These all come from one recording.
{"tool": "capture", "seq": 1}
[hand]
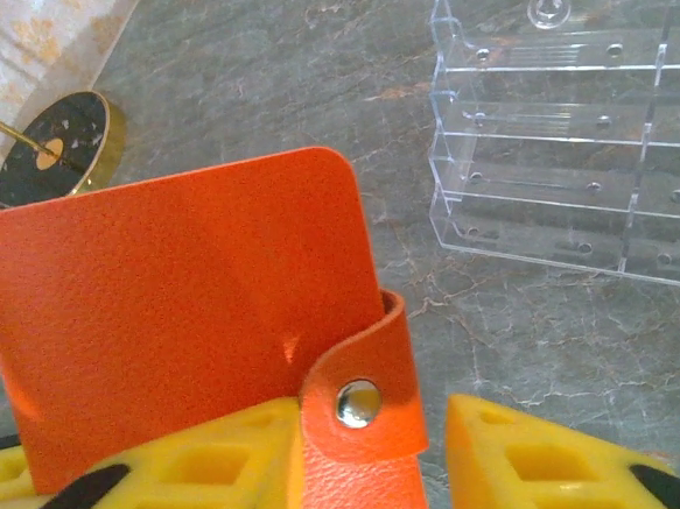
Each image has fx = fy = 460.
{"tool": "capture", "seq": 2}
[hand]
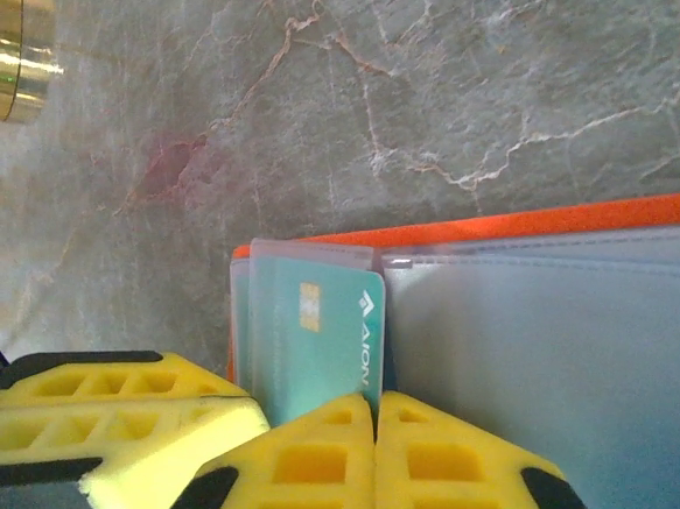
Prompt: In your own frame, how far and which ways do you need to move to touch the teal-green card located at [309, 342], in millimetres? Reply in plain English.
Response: 16mm left, 5mm up and 17mm forward in the hand's frame.

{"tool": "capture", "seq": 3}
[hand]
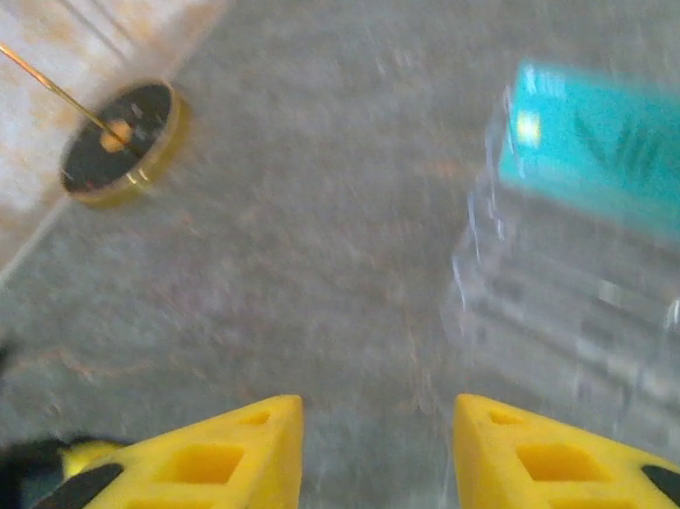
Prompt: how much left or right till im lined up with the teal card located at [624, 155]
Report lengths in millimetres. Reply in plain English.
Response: That's 101mm right.

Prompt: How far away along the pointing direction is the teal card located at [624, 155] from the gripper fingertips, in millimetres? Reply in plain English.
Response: It's 116mm.

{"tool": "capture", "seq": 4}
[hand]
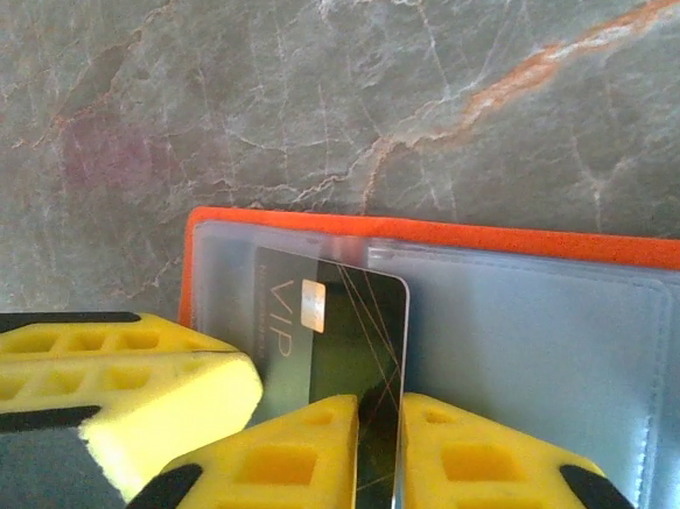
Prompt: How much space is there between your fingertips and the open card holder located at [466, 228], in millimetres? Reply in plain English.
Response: 43mm, roughly.

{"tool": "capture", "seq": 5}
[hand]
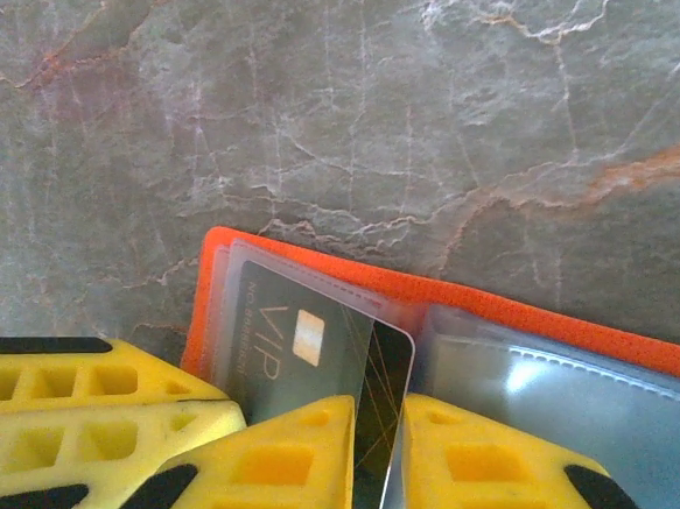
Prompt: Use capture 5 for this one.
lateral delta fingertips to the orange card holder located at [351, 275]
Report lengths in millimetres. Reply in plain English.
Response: Should be 6mm left.

